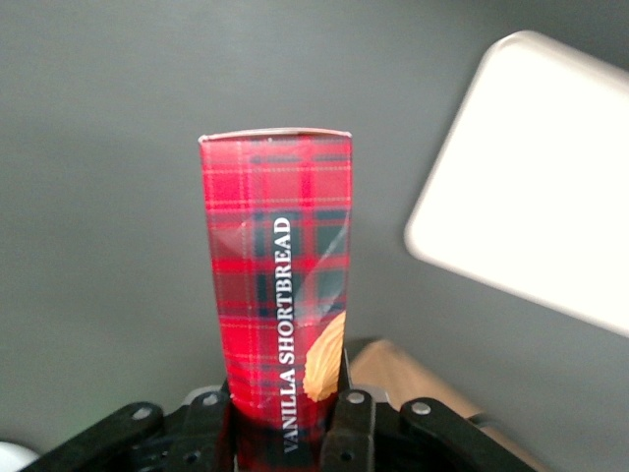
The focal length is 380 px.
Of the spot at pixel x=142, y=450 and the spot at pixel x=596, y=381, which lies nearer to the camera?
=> the spot at pixel x=142, y=450
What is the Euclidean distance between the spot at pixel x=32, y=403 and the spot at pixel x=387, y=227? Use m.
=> about 0.534 m
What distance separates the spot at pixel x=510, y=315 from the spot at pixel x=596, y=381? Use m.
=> about 0.171 m
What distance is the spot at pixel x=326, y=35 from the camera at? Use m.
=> about 0.407 m
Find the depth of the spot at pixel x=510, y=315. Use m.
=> about 0.502 m
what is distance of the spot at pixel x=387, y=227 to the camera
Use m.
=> about 0.466 m
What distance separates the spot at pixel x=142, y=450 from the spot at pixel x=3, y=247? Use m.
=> about 0.491 m
